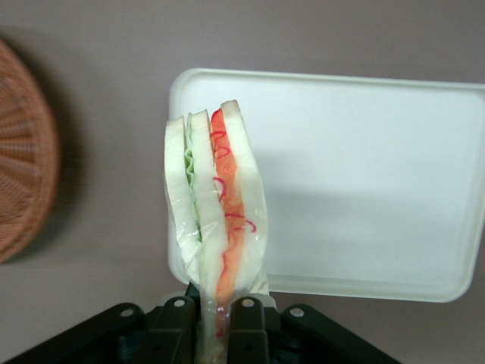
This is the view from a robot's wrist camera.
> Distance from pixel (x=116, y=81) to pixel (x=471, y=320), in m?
My estimate is 0.537 meters.
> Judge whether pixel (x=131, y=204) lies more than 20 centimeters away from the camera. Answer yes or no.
Yes.
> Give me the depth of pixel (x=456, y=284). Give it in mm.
Estimated at 373 millimeters.
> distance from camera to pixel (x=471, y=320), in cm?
The depth is 38.2 centimeters.
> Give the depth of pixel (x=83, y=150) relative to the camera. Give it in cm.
Roughly 35.6 centimeters.
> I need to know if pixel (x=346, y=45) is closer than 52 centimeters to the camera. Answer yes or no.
Yes.
